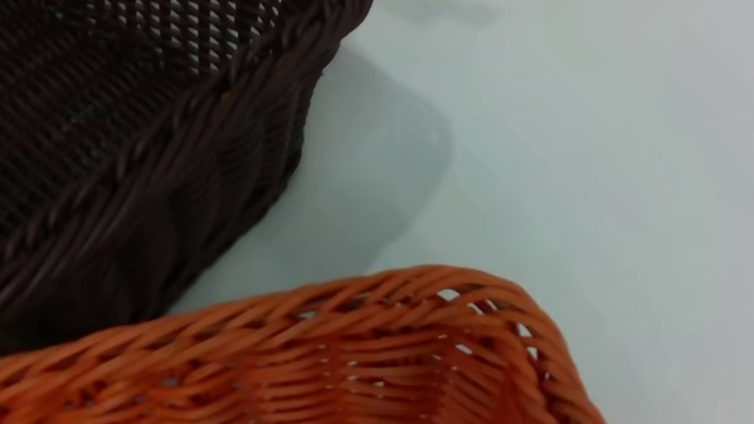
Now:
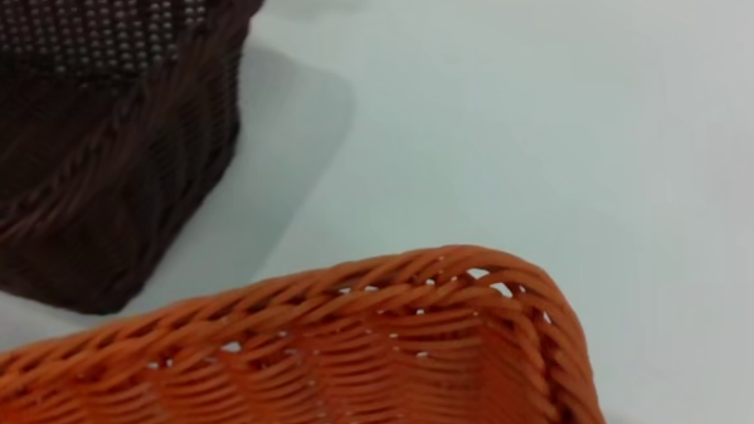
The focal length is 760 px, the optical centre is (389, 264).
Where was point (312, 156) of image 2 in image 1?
[384, 214]
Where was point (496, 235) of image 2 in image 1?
[605, 392]
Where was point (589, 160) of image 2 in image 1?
[749, 309]
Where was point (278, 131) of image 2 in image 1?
[348, 168]
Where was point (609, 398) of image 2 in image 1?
out of view
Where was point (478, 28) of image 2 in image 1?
[630, 83]
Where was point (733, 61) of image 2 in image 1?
out of view
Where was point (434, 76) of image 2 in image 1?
[561, 137]
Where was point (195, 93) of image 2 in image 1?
[247, 128]
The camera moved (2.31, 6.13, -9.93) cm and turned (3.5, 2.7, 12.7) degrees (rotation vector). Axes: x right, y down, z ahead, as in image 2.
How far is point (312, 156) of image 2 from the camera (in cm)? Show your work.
Same point in image 1: (384, 214)
Lens distortion: small
With the camera's turn undone = (384, 214) rotated by (-3.5, -2.7, -12.7) degrees = (343, 266)
Shift in y = 266 - 156 = 110 px
Pixels from centre = 266 - 264 = 2 px
Depth = (focal length * move down - pixels from centre * move ahead) / shift = (760 * 6.13 - 2 * (-9.93)) / 110 = (4658.8 - (-19.86)) / 110 = 4678.66 / 110 = 42.5 cm
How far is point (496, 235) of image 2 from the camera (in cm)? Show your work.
Same point in image 1: (605, 392)
Lens distortion: small
With the camera's turn undone = (605, 392) rotated by (-3.5, -2.7, -12.7) degrees = (597, 391)
Shift in y = 391 - 235 = 156 px
Pixels from centre = 391 - 264 = 127 px
Depth = (focal length * move down - pixels from centre * move ahead) / shift = (760 * 6.13 - 127 * (-9.93)) / 156 = (4658.8 - (-1261.11)) / 156 = 5919.91 / 156 = 37.9 cm
